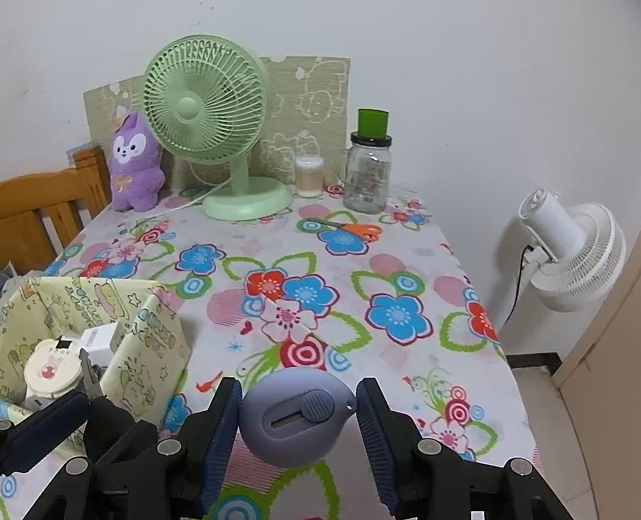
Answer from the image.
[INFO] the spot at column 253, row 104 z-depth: 15.7 in
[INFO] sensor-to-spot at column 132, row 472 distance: 2.2 in
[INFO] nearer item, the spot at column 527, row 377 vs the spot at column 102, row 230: the spot at column 102, row 230
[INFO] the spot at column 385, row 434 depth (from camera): 3.1 in
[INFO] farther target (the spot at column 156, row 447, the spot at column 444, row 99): the spot at column 444, row 99
